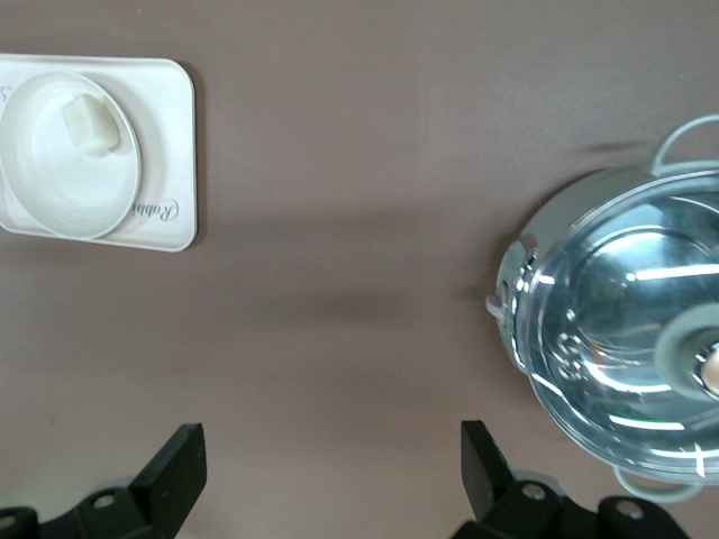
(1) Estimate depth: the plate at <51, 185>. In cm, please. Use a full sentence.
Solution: Measured from the camera, the plate at <51, 185> is 56.1 centimeters away.
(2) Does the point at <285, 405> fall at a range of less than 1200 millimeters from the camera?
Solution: yes
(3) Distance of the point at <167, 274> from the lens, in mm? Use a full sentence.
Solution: The camera sees the point at <167, 274> at a depth of 555 millimeters.
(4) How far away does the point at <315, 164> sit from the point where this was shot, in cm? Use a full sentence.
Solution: The point at <315, 164> has a depth from the camera of 48.0 centimeters.
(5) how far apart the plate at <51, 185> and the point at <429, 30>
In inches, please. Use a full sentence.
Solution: As the crow flies, the plate at <51, 185> to the point at <429, 30> is 20.0 inches.
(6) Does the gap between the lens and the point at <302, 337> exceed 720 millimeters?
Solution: no
